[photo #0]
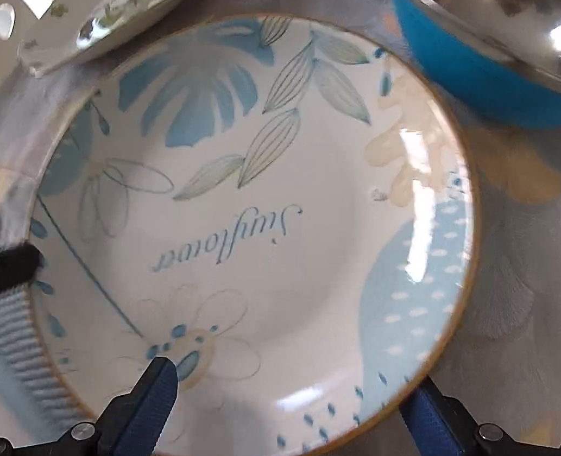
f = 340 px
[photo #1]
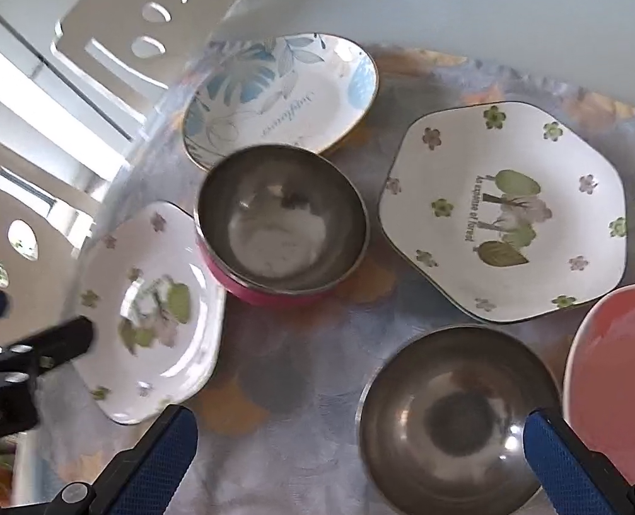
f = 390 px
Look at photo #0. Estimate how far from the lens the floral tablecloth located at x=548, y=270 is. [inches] The camera is 5.0 inches from the floral tablecloth located at x=548, y=270.
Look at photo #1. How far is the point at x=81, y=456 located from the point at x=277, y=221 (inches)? Around 12.1 inches.
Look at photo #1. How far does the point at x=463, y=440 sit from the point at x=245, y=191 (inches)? The distance is about 8.8 inches.
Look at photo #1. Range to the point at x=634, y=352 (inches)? It's 7.9 inches away.
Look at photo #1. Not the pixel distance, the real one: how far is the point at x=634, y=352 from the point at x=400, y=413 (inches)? Roughly 7.0 inches.
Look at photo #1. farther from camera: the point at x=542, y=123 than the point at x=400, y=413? Yes
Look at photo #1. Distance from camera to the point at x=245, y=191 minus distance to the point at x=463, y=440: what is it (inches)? About 2.9 inches further away.
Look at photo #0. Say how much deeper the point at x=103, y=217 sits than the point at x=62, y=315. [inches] 1.0 inches, approximately.
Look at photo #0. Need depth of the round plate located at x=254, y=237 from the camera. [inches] 5.8 inches or so.
